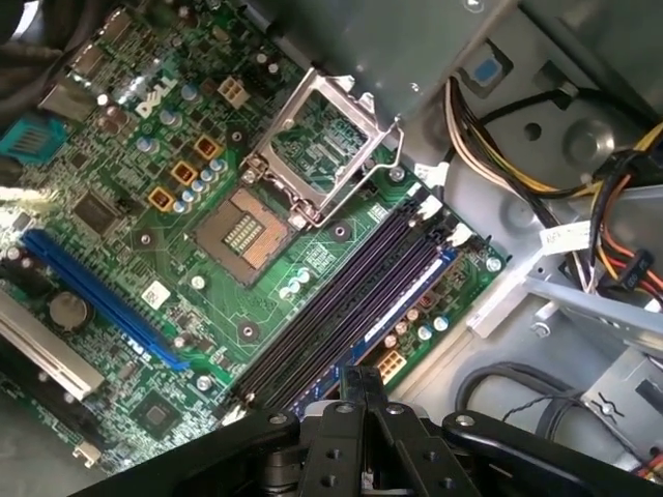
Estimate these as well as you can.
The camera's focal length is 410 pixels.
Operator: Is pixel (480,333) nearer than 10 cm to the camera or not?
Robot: no
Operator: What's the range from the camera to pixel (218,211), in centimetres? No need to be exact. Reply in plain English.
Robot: Relative to the camera, pixel (218,211) sits at a depth of 22 cm.
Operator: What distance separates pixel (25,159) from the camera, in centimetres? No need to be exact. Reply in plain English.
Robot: Pixel (25,159) is at a depth of 21 cm.
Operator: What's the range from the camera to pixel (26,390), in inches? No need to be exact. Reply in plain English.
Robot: Pixel (26,390) has a depth from the camera of 9 in.
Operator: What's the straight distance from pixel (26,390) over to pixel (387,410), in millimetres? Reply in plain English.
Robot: Measured point to point, pixel (26,390) and pixel (387,410) are 214 mm apart.
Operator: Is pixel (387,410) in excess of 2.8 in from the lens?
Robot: yes
